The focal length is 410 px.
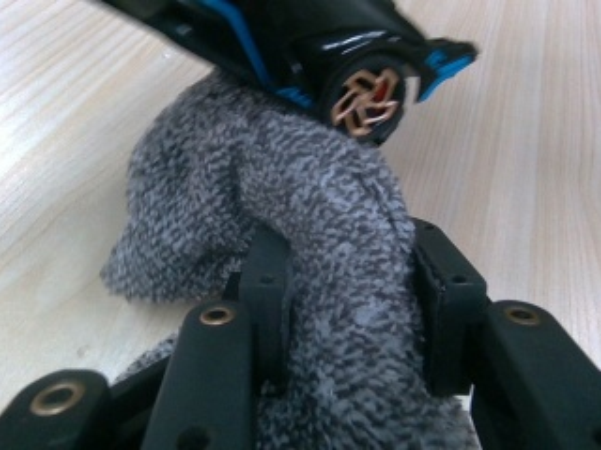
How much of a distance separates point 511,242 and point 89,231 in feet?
0.51

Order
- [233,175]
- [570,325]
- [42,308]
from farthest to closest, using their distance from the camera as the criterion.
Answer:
[570,325] > [42,308] > [233,175]

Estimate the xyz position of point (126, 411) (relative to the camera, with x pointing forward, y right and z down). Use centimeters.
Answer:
(6.3, -2.7, 2.9)

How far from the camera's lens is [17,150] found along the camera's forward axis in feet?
0.48

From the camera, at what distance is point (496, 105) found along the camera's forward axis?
20.5 cm

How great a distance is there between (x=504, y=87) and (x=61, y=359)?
0.23 meters

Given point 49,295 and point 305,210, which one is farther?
point 49,295

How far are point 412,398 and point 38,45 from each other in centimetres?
19.8

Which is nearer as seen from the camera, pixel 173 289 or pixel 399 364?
pixel 399 364

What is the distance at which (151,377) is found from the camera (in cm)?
6.7

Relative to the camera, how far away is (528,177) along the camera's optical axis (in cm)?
18.3

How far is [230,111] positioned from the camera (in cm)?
9.2

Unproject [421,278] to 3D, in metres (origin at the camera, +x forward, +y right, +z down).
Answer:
(0.077, 0.023, 0.010)

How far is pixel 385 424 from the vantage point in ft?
0.20

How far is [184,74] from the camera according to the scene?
0.18 meters

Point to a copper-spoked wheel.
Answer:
(365, 100)

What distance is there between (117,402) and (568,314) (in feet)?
0.51

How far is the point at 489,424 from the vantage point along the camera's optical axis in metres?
0.06

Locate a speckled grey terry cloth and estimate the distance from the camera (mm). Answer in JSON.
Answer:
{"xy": [282, 197], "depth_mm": 83}
